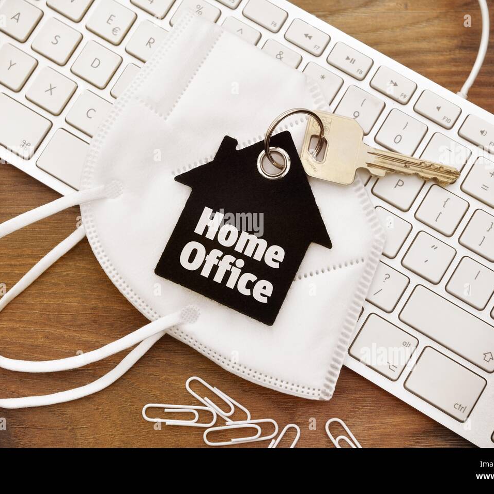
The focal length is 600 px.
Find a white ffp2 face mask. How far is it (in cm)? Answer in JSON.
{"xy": [155, 203], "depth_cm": 22.9}
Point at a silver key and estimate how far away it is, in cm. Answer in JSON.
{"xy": [360, 154], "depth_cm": 23.0}
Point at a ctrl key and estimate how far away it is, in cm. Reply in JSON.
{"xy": [445, 384], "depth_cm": 22.4}
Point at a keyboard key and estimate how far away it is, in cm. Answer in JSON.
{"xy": [455, 328], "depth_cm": 22.6}
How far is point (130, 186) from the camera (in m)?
0.23
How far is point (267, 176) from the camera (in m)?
0.23
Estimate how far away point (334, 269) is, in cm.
22.8
